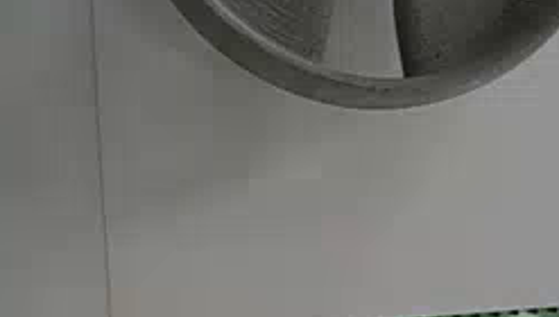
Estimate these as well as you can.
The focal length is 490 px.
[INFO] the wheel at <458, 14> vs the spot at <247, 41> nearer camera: the spot at <247, 41>
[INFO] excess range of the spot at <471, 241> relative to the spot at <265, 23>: 9.8 cm
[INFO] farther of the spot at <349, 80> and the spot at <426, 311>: the spot at <426, 311>
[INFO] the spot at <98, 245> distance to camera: 35.6 cm
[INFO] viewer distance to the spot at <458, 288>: 36.8 cm
